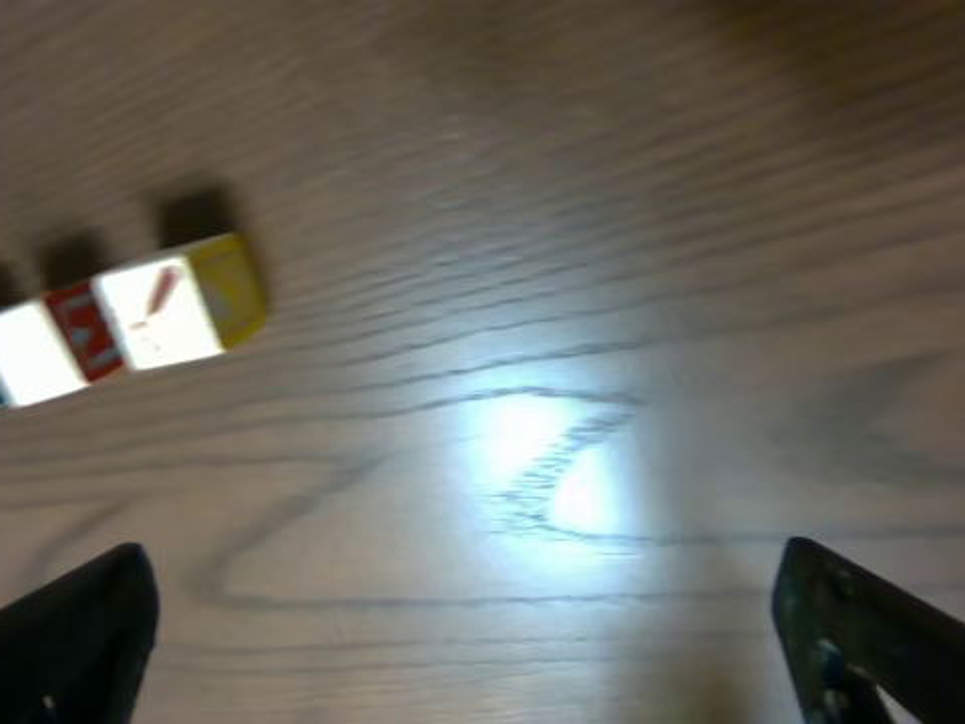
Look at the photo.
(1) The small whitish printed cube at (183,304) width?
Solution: approx. 2.9 cm
